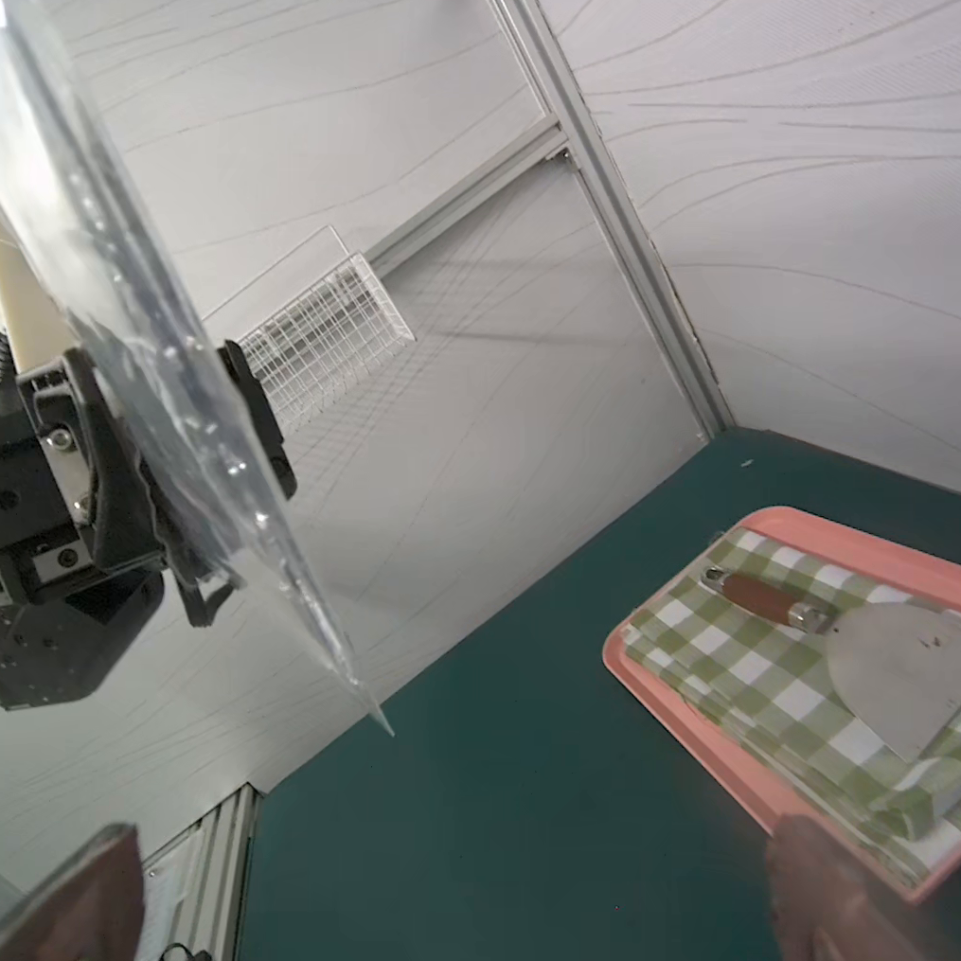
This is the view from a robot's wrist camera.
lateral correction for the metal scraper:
Right.
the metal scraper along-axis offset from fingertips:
25.6 cm.
